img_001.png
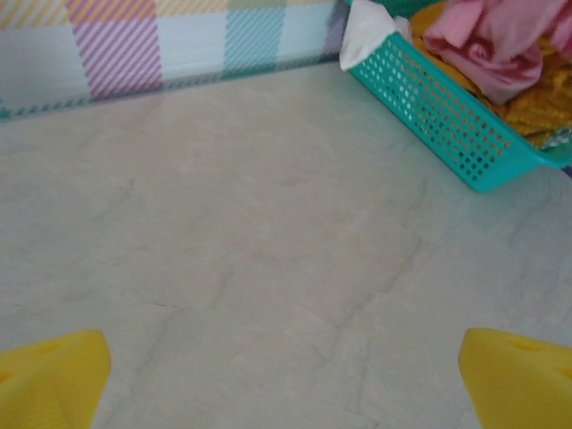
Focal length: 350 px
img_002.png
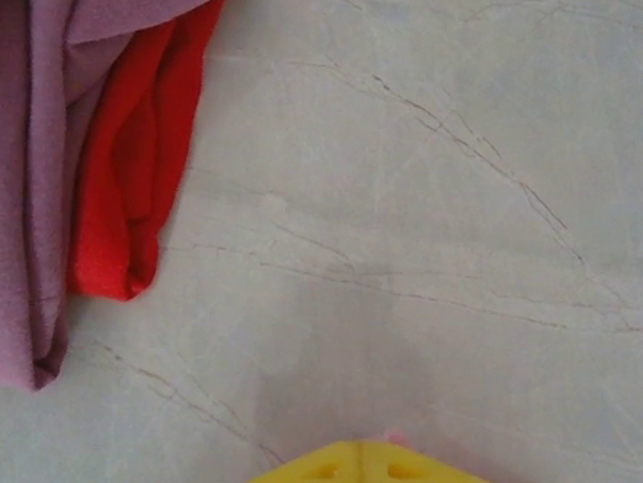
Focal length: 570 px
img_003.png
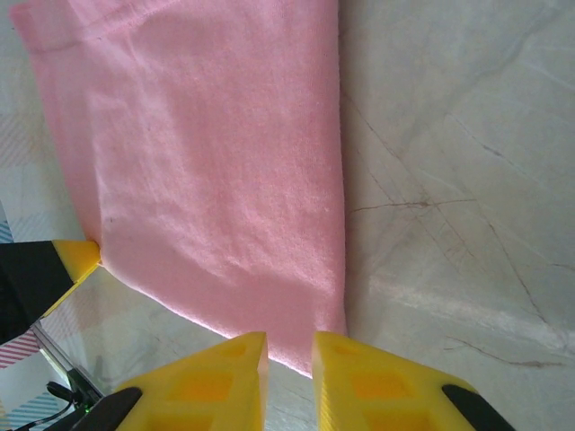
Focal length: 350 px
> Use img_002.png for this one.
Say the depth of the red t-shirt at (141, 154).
0.166 m.
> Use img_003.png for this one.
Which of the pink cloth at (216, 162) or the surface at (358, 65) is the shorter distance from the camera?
The surface at (358, 65).
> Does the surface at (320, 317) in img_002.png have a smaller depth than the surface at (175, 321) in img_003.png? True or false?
True.
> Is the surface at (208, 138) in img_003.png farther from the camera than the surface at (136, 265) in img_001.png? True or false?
False.
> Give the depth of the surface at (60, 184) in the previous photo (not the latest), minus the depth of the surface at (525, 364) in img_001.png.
0.072 m.
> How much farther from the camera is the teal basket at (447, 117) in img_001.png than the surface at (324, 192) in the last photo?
0.303 m.
